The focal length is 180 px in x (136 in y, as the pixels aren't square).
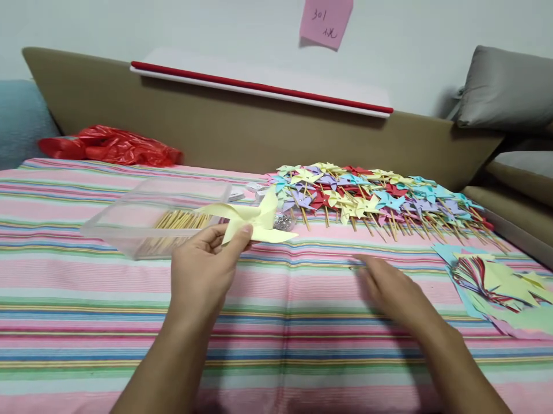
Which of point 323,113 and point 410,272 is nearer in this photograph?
point 410,272

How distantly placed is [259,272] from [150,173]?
568mm

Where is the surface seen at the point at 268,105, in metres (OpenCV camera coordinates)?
(-0.021, -0.445, 0.622)

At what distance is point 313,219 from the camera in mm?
497

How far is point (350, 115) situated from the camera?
1.909 feet

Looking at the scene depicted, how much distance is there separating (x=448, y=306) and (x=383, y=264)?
0.613 feet

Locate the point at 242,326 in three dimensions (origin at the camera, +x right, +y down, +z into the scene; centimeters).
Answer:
(-4.5, 22.1, 26.3)

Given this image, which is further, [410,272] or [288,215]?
[288,215]

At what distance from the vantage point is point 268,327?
0.26 m

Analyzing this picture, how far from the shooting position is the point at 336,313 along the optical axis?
28.5 cm

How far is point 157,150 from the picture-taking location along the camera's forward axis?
2.270 ft

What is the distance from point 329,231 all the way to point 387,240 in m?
0.16

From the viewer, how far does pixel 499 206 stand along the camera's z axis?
1.665 ft

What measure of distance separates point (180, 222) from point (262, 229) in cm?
27.0

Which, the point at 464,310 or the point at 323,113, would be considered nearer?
the point at 464,310

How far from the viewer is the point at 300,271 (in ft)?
1.18

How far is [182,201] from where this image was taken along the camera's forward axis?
48.8cm

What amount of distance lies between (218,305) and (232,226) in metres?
0.11

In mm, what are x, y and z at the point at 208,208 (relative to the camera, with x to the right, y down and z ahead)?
(-76, 3, 227)

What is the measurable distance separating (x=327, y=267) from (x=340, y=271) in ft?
0.09

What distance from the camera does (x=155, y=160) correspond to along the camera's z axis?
0.70 metres
